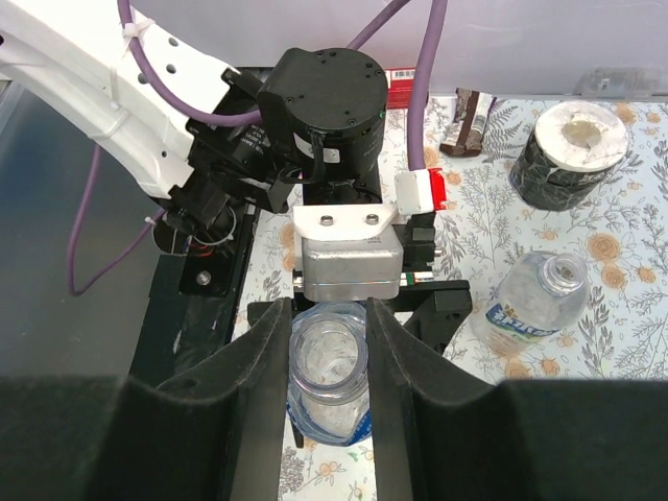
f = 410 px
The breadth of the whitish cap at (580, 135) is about 10.0 cm.
